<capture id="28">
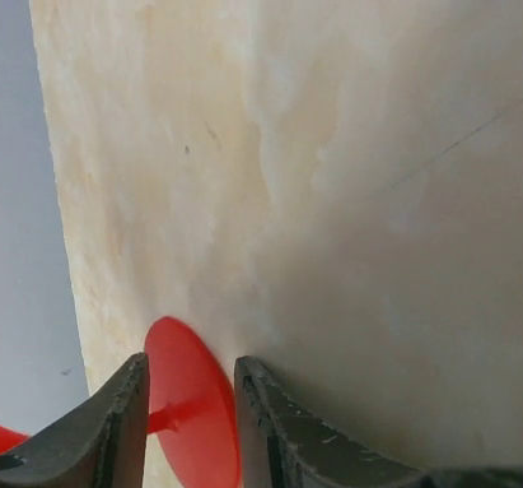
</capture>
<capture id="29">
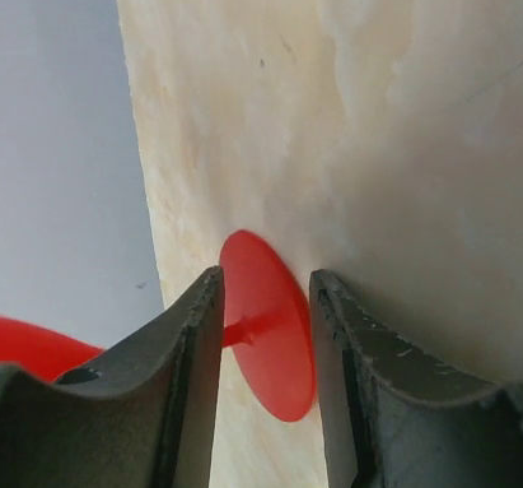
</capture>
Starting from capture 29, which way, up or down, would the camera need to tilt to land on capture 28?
up
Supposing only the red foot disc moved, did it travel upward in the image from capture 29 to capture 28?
no
